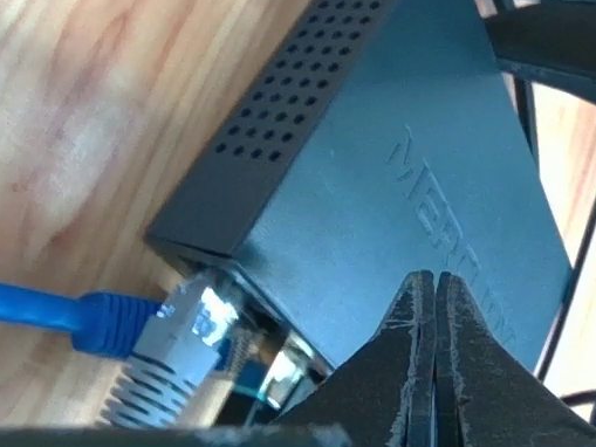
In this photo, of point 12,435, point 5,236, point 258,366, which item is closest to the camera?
point 12,435

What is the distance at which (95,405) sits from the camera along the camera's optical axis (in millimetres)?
159

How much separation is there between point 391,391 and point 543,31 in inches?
5.99

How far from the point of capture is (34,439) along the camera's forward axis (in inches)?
1.41

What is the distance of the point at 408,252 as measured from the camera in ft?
0.616

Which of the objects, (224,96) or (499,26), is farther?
(499,26)

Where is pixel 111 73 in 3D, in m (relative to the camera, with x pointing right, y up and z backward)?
(-0.033, 0.028, -0.148)

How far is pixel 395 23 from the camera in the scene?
0.556 feet

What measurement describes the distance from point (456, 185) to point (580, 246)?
7.25 inches

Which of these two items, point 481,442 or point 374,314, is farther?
point 374,314

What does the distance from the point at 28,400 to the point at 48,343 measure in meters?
0.011

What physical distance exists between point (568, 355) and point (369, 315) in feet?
0.755

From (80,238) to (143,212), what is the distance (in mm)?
14

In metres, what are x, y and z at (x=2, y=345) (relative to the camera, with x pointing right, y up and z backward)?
(-0.049, -0.021, -0.142)

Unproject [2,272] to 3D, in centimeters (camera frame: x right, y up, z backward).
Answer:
(-4.9, -0.8, -14.0)

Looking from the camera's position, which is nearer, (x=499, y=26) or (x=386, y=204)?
(x=386, y=204)

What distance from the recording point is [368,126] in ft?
0.551

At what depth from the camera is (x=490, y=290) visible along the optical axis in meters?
0.228

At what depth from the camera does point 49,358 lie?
14.9 centimetres

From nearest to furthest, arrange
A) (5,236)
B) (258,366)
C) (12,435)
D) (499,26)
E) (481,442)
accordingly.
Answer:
(12,435) < (481,442) < (5,236) < (258,366) < (499,26)

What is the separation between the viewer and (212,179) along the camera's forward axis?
0.156 meters

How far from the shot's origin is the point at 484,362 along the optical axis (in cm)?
9.5

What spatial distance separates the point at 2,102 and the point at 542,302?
0.625 feet
